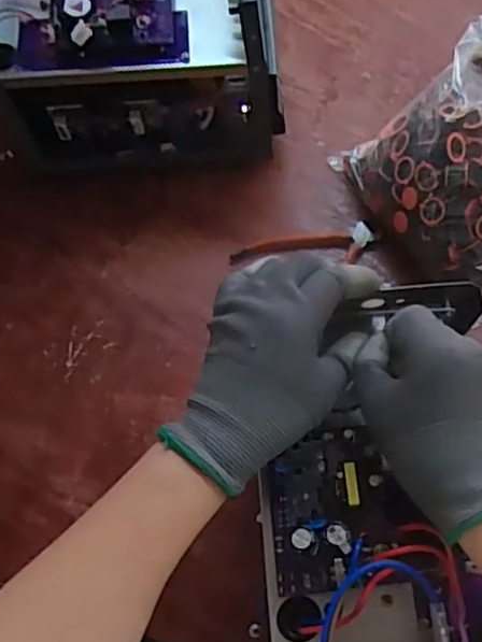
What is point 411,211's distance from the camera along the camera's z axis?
0.57 metres

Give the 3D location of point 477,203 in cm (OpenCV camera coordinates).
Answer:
(19.8, -9.8, 53.8)

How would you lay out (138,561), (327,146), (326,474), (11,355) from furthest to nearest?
(327,146)
(11,355)
(326,474)
(138,561)

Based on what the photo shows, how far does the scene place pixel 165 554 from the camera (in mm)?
318

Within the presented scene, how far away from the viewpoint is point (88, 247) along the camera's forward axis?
0.64m

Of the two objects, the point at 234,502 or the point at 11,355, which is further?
the point at 11,355

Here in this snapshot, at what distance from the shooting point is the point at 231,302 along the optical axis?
14.84 inches

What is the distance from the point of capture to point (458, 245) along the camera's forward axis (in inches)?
21.86

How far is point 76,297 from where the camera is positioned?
620 millimetres

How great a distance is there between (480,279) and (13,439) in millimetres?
425

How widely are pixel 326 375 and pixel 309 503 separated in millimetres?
90

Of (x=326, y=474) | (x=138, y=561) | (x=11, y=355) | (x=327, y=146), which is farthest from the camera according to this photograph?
(x=327, y=146)

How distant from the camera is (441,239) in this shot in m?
0.56

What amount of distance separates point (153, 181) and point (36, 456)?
11.10 inches

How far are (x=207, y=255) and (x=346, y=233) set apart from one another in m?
0.13

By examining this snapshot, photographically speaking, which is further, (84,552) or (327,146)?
(327,146)

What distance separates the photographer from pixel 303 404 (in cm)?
34.2

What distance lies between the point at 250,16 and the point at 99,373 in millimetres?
315

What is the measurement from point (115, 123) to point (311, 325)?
379 mm

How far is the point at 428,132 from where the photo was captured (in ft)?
1.82

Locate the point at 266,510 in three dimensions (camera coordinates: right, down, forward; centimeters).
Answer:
(1.6, 11.8, 39.9)

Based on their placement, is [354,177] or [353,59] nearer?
[354,177]

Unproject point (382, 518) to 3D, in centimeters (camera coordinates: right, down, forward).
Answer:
(8.7, 12.2, 38.7)
